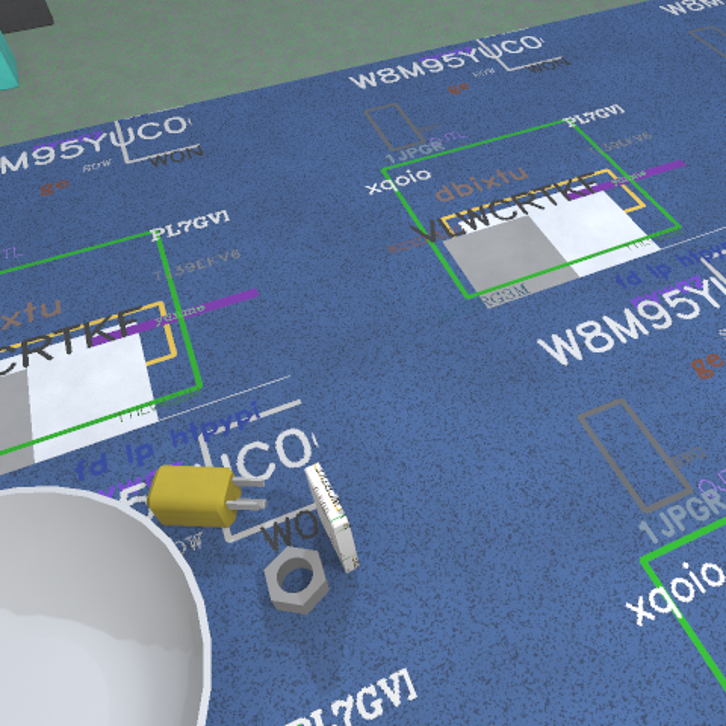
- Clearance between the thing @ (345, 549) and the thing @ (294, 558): 0.8 cm
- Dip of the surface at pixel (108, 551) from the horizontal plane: 47°
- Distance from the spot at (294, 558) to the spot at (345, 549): 3.0 cm
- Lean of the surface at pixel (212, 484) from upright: 89°
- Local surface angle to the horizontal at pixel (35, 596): 31°
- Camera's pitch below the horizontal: 52°
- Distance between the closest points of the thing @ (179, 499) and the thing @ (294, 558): 2.4 cm
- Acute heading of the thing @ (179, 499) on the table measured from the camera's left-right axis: 6°
